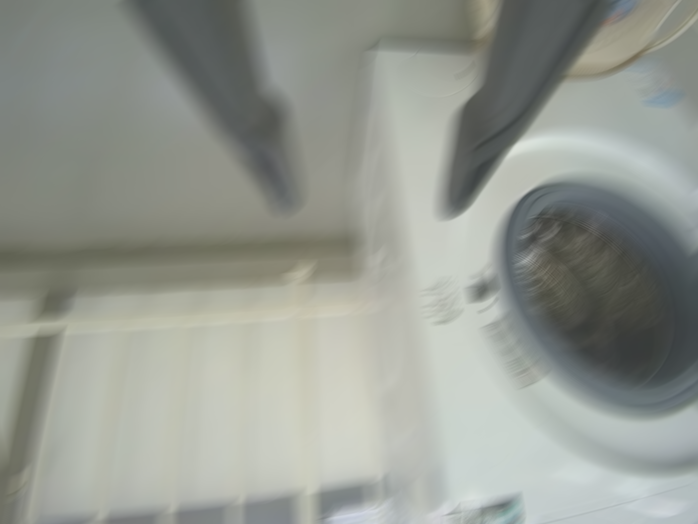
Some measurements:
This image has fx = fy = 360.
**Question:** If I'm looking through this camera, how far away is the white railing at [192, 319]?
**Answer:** 123.8 cm

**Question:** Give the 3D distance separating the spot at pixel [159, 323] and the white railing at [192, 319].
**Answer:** 10.1 cm

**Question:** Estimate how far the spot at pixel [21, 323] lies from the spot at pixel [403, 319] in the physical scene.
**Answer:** 131.4 cm

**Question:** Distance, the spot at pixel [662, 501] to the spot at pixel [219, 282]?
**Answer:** 135.6 cm

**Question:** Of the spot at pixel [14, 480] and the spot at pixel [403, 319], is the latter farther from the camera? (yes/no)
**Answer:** No

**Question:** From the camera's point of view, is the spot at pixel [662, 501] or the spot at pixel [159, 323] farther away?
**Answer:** The spot at pixel [159, 323]

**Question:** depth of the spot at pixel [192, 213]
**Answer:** 108.3 cm

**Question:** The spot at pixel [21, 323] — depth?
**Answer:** 117.9 cm

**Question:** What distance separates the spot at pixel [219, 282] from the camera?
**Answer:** 140.6 cm

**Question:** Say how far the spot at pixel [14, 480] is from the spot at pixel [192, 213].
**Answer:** 88.0 cm

